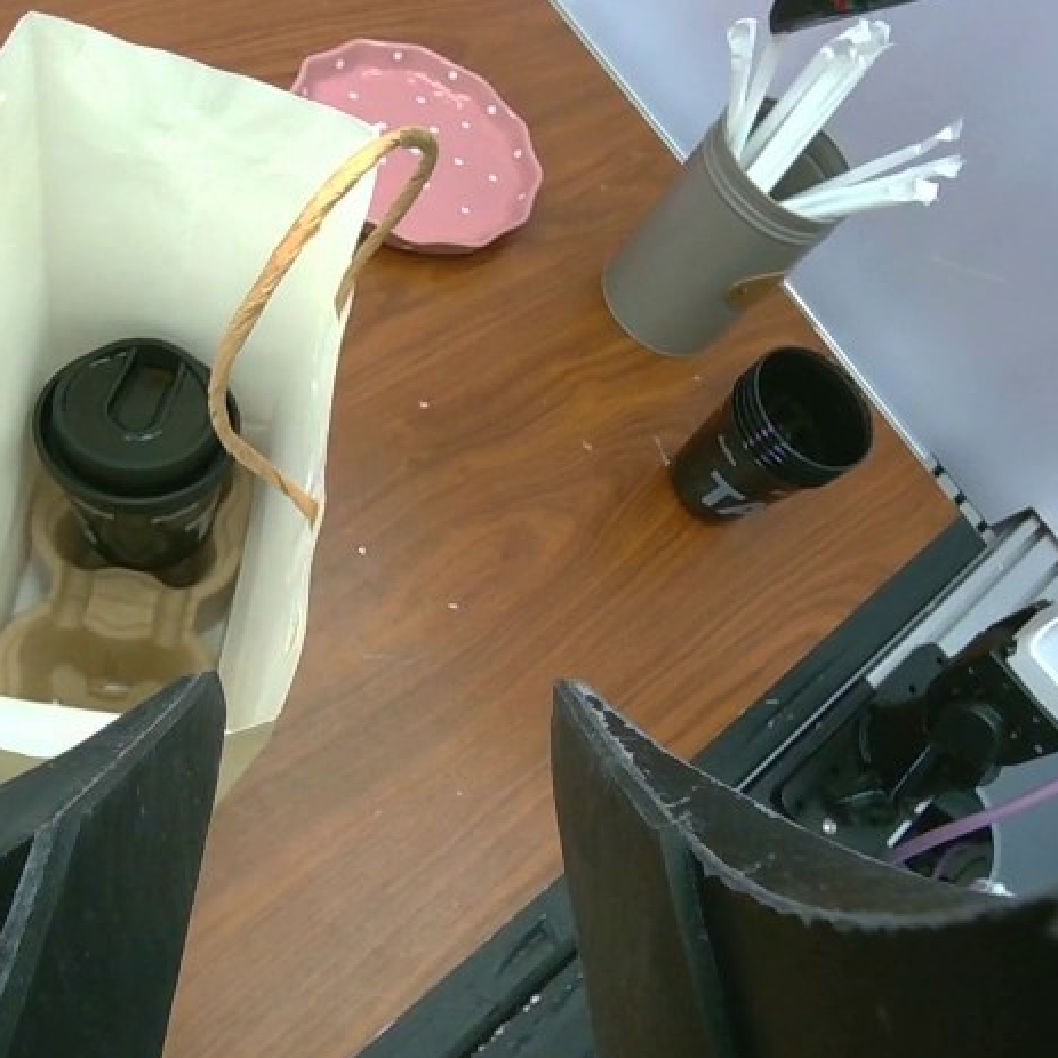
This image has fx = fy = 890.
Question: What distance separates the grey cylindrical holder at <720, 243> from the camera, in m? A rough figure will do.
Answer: Approximately 0.59 metres.

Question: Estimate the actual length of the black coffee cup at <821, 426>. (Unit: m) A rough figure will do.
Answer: Approximately 0.13 metres.

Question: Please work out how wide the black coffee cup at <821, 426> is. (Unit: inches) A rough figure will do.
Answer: Approximately 3 inches.

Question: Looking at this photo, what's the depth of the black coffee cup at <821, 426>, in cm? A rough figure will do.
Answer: Approximately 58 centimetres.

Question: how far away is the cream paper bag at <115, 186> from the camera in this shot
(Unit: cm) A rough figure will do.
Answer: Approximately 33 centimetres.

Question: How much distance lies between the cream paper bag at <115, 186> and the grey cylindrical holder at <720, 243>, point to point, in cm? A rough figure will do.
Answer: Approximately 41 centimetres.

